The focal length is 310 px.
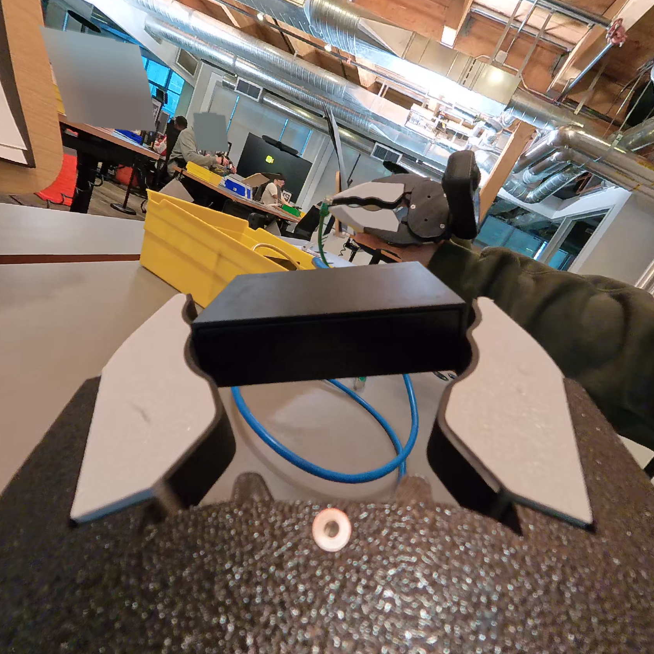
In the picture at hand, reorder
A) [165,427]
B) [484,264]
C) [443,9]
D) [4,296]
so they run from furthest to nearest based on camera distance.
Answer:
[443,9], [484,264], [4,296], [165,427]

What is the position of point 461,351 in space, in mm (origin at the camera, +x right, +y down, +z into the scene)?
(44, 8, 102)

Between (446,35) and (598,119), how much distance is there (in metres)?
1.815

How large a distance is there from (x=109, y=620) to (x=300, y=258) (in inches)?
21.33

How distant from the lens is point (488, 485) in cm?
6.1

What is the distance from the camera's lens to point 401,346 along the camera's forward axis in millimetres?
103

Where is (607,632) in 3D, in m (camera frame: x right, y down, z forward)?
(0.036, 0.039, 0.041)

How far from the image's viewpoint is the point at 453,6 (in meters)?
2.735

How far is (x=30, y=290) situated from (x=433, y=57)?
3.970 metres

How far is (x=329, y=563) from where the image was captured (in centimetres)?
4.7

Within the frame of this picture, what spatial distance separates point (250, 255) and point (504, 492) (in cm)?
34.3

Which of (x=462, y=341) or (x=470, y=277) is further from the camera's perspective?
(x=470, y=277)

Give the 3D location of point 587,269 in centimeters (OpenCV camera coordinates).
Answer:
(291.6, -65.4, 340.1)

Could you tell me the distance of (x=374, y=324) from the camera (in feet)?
0.327

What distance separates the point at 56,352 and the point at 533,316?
464mm

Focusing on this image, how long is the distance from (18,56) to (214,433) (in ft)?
1.195

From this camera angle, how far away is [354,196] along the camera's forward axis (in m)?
0.383

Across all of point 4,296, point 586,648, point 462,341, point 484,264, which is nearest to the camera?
point 586,648

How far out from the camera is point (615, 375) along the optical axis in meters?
0.335

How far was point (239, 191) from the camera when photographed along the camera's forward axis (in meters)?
3.549

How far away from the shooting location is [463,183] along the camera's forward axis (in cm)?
28.2

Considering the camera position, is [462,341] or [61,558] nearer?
[61,558]

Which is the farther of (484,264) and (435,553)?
(484,264)
